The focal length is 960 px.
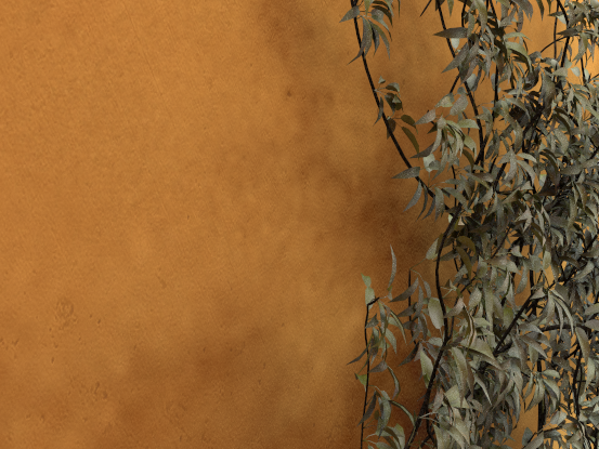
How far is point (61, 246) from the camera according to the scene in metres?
1.58

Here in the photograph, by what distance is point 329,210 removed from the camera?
6.90 ft

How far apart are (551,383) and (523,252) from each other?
0.86 m

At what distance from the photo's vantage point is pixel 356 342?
2.21 metres

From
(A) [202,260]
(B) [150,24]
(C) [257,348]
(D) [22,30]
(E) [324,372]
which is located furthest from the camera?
(E) [324,372]

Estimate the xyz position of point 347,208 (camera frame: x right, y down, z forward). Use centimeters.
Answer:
(11, -4, 215)

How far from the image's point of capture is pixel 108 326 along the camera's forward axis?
5.46ft

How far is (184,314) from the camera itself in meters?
1.80

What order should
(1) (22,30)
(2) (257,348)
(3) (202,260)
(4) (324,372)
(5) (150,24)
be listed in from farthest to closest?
(4) (324,372) > (2) (257,348) > (3) (202,260) > (5) (150,24) > (1) (22,30)

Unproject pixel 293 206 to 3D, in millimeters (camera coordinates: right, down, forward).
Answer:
(-13, -39, 2008)

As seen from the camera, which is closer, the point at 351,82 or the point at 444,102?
the point at 444,102

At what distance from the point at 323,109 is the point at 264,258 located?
0.36 meters

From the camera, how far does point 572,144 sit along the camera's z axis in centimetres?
243

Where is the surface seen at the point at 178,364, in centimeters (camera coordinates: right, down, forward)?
(-22, 26, 179)

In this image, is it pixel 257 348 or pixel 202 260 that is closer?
pixel 202 260

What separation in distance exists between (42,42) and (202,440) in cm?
80

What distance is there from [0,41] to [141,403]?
26.5 inches

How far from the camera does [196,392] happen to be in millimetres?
1832

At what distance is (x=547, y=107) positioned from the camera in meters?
2.23

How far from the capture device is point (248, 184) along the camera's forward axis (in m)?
1.90

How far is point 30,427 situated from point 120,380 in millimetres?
183

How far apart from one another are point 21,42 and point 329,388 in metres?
1.04

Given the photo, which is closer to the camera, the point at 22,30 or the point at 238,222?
the point at 22,30
